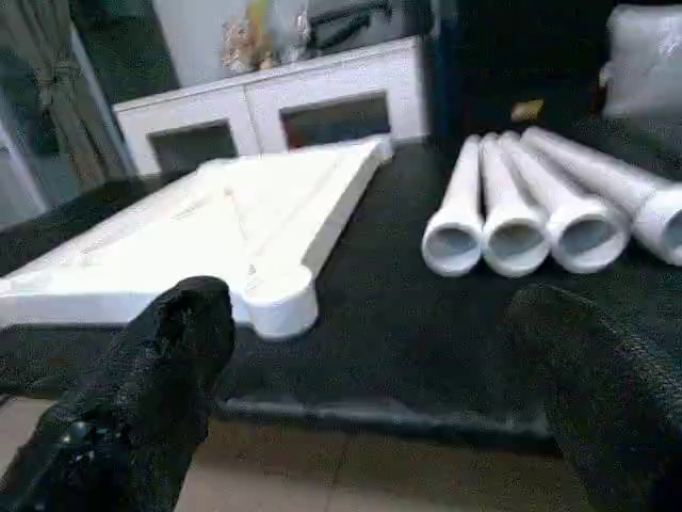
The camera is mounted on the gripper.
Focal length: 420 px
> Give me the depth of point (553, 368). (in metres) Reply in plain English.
Along the camera's viewing axis, point (553, 368) is 0.081 metres out.
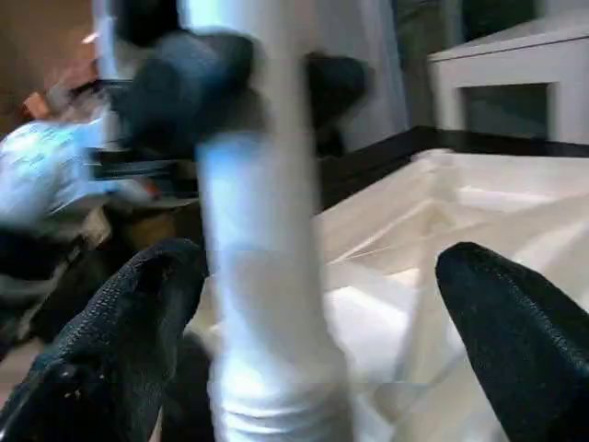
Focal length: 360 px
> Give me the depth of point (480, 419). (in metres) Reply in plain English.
Along the camera's viewing axis, point (480, 419) is 0.222 metres out.
